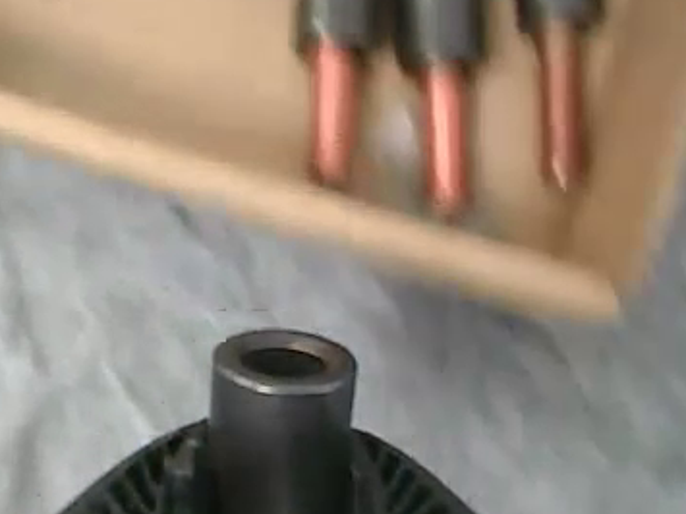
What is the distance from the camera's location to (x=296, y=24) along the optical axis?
0.199 metres

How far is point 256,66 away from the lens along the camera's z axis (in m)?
0.198

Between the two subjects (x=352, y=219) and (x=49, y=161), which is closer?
(x=352, y=219)

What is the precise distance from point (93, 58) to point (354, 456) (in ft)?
0.399

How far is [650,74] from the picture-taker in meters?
0.183

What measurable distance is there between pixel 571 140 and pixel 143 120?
94 millimetres

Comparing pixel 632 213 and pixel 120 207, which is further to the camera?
pixel 120 207

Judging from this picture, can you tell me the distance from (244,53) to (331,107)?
2.4 centimetres

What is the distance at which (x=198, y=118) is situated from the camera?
0.196 meters

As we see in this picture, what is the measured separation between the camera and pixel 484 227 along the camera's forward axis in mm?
195

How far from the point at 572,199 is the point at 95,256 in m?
0.106

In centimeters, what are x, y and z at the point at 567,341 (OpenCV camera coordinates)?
(4.9, 1.8, 19.0)

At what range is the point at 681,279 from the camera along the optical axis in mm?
193

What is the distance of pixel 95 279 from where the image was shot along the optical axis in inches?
7.47

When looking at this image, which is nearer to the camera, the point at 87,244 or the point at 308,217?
the point at 308,217

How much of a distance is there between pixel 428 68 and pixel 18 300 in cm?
10.3

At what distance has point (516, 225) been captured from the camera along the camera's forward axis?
0.195m

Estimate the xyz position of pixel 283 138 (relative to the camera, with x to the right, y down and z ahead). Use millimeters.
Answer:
(-13, -26, 196)

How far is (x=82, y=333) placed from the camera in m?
0.188

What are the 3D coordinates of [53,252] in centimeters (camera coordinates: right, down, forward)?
(-6.3, -0.1, 19.0)

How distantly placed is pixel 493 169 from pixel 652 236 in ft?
0.156
